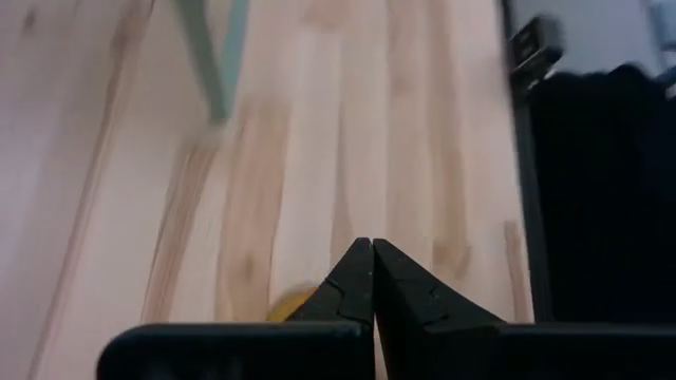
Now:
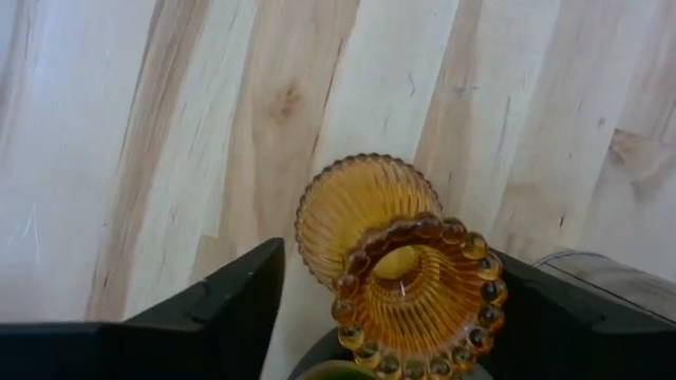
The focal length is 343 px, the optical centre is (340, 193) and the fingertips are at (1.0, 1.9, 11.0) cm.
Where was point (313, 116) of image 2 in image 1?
[264, 272]
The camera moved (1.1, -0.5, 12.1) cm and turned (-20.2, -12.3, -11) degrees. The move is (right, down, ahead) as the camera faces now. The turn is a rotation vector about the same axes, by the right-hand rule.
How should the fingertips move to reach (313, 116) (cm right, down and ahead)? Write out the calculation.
Match in image 1: (264, 272)
Lens distortion: small
With the camera's turn undone = (264, 272) rotated by (20.2, 12.3, 11) degrees = (338, 141)
Shift in x = 338 - 313 = 25 px
Pixels from centre = 338 - 340 = -2 px
Depth = (focal length * move right - pixels from centre * move ahead) / shift = (343 * 1.1 - (-2) * 12.1) / 25 = (377.3 - (-24.2)) / 25 = 401.5 / 25 = 16.1 cm
Right of the camera = (x - centre x) * depth / focal length = (313 - 340) * 16.1 / 343 = -1.3 cm
Down from the camera = (y - centre y) * depth / focal length = (116 - 193) * 16.1 / 343 = -3.6 cm
From the fingertips = (right, down, depth) - fingertips = (-1.3, -3.6, 16.1) - (1.0, 1.9, 11.0) = (-2.3, -5.5, 5.1) cm
Would the fingertips close on that exact spot? no
